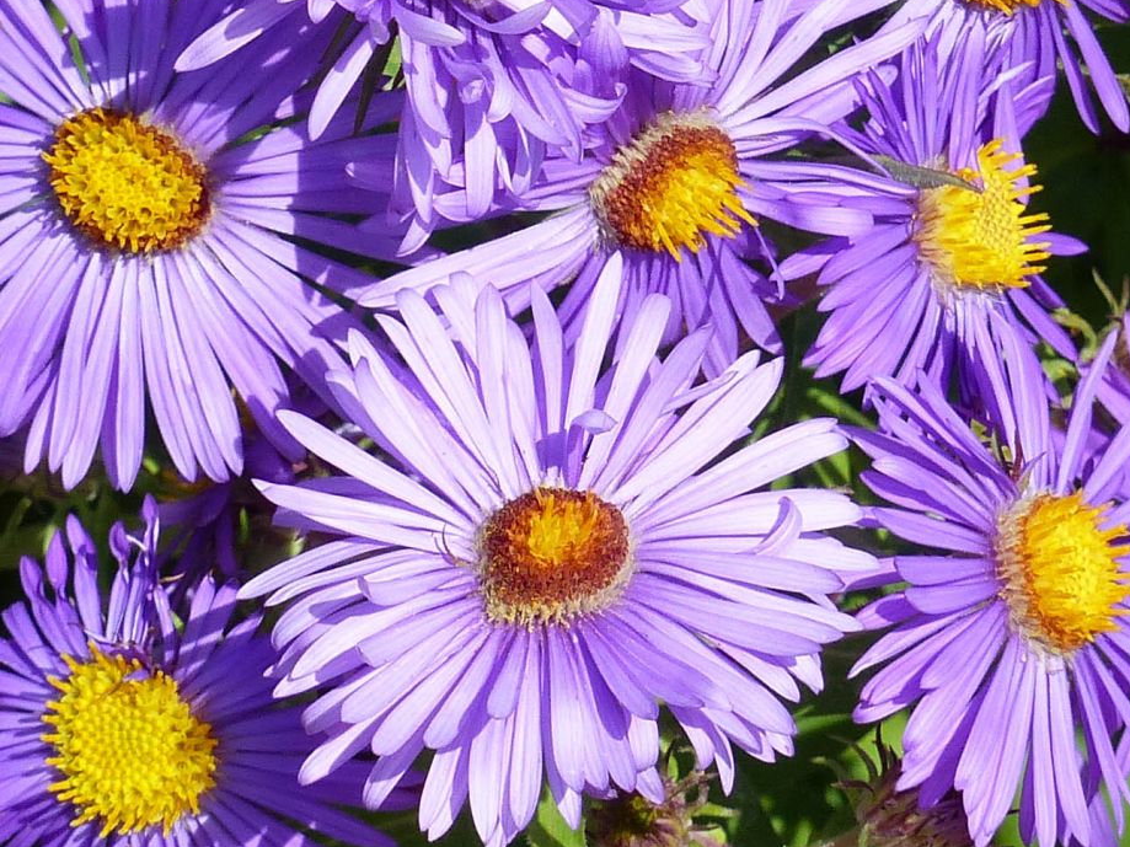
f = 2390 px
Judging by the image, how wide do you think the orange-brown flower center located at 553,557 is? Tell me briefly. Just about 0.4 in.
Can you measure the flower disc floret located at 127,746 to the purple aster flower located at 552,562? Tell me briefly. I get 1.5 in.
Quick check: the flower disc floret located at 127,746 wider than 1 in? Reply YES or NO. NO
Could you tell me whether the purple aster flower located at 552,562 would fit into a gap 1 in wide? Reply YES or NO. NO
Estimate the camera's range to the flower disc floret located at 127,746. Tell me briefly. Its depth is about 6.7 in.
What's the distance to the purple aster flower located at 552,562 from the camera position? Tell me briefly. It's about 6.1 in away.
